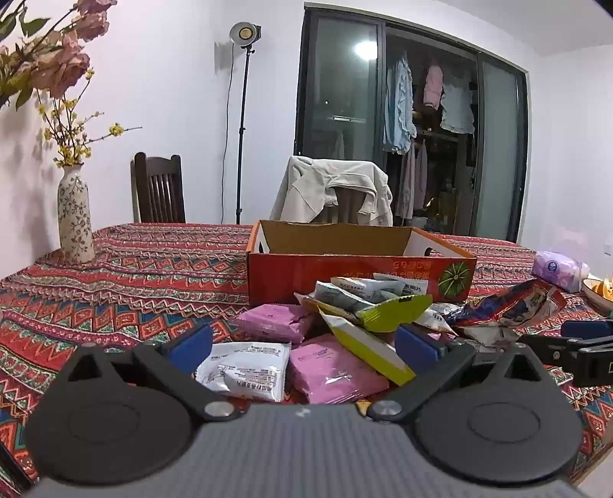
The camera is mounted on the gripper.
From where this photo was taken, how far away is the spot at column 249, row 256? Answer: 33.3 cm
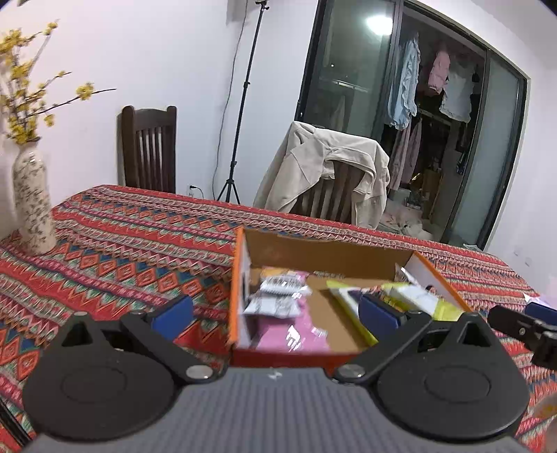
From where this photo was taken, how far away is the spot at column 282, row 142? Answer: 114.5 cm
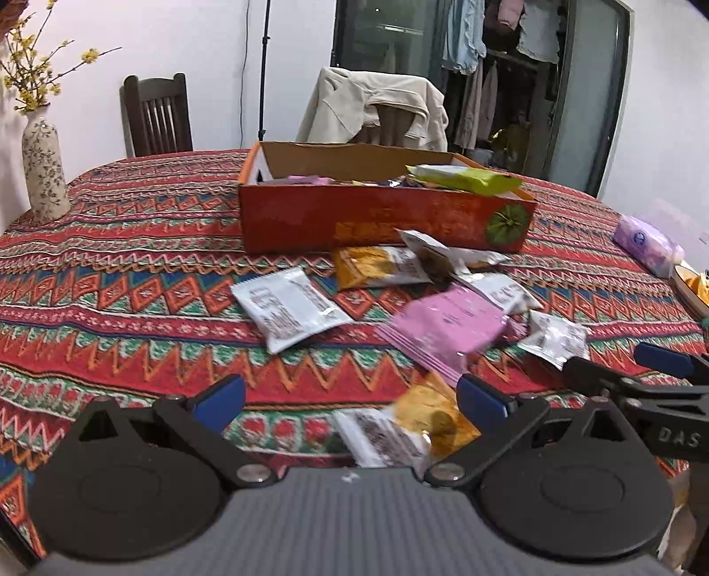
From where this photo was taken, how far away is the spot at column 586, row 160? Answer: 207.7 cm
